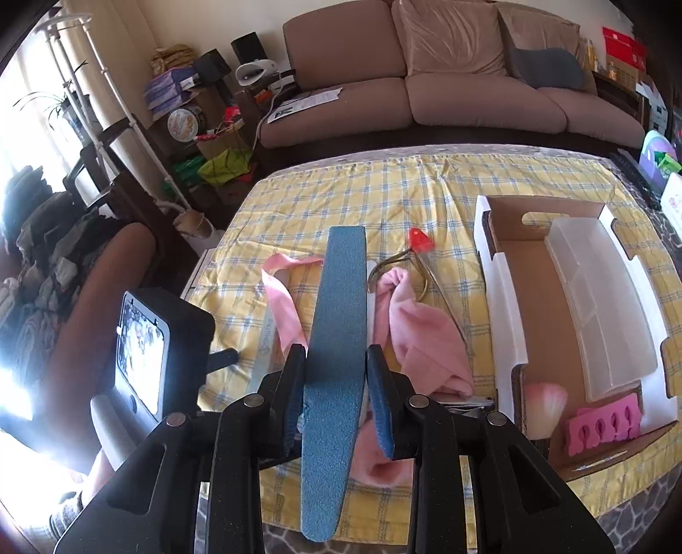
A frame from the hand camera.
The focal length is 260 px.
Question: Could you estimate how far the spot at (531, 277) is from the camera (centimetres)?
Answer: 21.4 cm from the camera.

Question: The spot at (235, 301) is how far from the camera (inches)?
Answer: Maybe 12.3 in.

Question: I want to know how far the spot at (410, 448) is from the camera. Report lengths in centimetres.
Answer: 6.4 cm or so.

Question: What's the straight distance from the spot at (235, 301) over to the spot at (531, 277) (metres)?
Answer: I'd say 0.342 m.

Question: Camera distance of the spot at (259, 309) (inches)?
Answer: 11.6 in from the camera.

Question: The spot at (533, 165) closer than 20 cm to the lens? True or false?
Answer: false

